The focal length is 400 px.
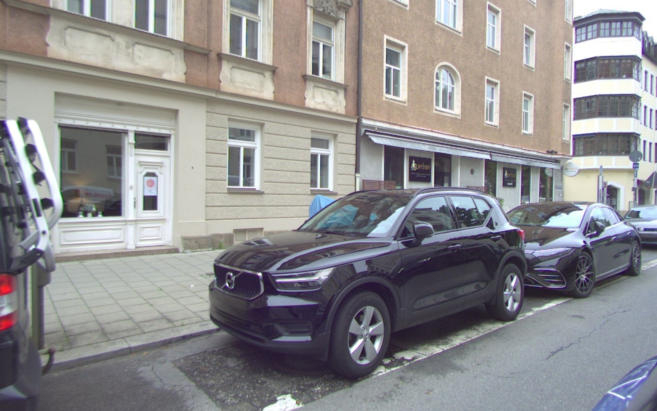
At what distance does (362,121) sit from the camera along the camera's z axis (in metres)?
13.1

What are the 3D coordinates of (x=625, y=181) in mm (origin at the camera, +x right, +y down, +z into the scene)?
(25350, -1982, 35866)

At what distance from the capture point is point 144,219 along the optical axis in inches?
350

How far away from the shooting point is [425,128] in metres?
15.3

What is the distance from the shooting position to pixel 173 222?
926 cm

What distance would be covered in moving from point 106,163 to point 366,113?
892cm

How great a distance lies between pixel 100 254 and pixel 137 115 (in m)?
3.04

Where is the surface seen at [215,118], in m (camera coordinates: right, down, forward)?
(-2.82, -2.07, 9.64)

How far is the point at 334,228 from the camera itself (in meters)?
4.15

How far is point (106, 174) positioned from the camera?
507 inches

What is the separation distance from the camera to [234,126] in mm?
10315

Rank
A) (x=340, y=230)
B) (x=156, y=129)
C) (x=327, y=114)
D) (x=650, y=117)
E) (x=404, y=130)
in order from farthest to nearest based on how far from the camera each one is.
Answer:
(x=650, y=117)
(x=404, y=130)
(x=327, y=114)
(x=156, y=129)
(x=340, y=230)

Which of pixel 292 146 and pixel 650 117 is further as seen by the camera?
pixel 650 117

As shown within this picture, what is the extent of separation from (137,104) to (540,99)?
833 inches

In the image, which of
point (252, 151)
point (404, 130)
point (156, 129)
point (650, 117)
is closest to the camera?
point (156, 129)

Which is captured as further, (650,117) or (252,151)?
(650,117)

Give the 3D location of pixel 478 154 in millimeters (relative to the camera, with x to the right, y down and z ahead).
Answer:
(6424, -2135, 17524)

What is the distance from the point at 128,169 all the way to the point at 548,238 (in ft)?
27.3

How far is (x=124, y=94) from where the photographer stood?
8199 mm

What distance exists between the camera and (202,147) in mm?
9444

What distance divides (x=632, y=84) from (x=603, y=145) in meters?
5.23

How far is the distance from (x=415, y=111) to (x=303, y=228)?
1152 centimetres

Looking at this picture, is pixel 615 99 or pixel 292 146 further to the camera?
pixel 615 99
